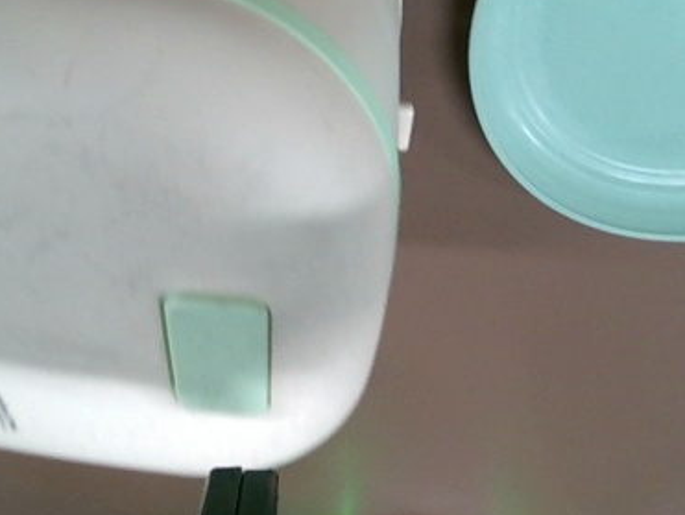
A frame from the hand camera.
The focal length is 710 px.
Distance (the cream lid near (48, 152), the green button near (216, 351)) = 6.2 cm
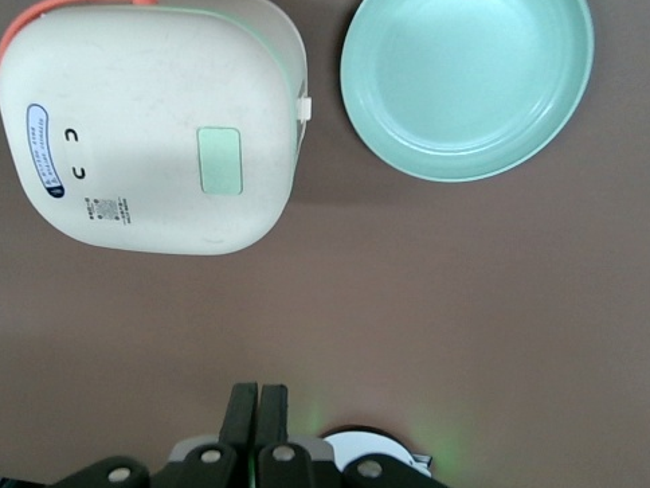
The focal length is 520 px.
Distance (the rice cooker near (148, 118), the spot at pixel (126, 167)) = 3.7 cm
